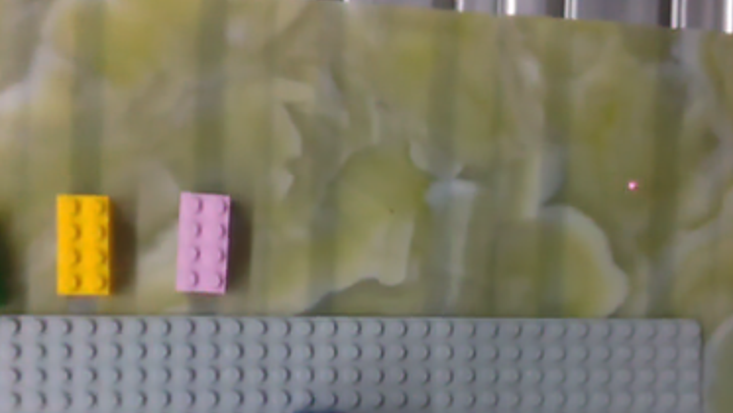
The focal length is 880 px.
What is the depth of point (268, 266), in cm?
29.9
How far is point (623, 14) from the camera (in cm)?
31.2
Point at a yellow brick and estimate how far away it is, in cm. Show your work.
Location: (83, 211)
Edges: (84, 195), (84, 294)
Size in the image = 294 − 195 = 99 px
Real size ≈ 3.1 cm
Distance from the camera = focal length × real size ÷ size in the image = 880 × 3.1 ÷ 99 = 27.6 cm
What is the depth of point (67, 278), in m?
0.28
